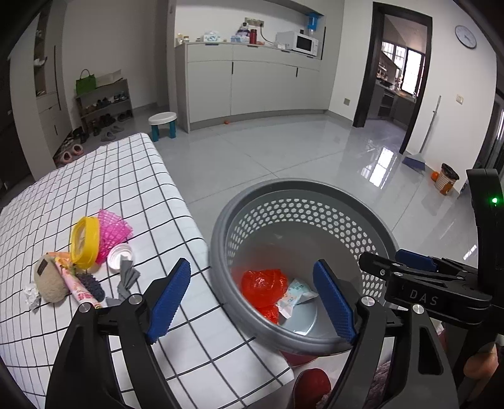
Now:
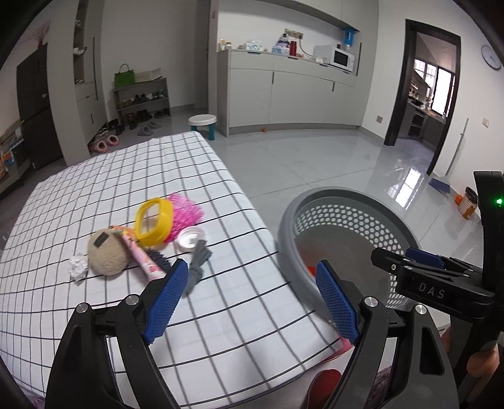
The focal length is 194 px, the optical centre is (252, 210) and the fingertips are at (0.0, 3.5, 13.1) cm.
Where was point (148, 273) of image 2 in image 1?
[78, 301]
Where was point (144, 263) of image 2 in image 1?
[74, 290]
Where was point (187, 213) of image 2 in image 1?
[115, 230]
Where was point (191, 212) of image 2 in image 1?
[119, 228]
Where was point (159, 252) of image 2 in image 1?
[92, 276]
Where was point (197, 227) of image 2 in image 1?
[126, 245]
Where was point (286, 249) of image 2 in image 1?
[215, 264]
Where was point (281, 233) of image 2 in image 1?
[212, 243]
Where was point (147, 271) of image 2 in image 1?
[77, 299]
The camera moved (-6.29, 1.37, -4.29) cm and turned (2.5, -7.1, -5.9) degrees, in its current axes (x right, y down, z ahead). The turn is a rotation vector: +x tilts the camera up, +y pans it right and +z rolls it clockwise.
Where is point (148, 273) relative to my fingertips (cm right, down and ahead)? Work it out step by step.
Same point in image 1: (78, 301)
Lens distortion: too large to triangulate
Depth by eye ≈ 18.7 cm
Right of the camera ≈ -11.6 cm
Down from the camera ≈ 7.1 cm
From the fingertips = (right, down, depth) - fingertips = (-11.6, 7.1, 18.7) - (0.0, 3.5, 13.1) = (-11.6, 3.6, 5.6) cm
Between the fingers? no
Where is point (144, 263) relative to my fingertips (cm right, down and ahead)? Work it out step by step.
Same point in image 1: (74, 290)
Lens distortion: too large to triangulate
Depth by eye ≈ 19.2 cm
Right of the camera ≈ -12.4 cm
Down from the camera ≈ 6.0 cm
From the fingertips = (right, down, depth) - fingertips = (-12.4, 6.0, 19.2) - (0.0, 3.5, 13.1) = (-12.4, 2.5, 6.1) cm
Between the fingers? no
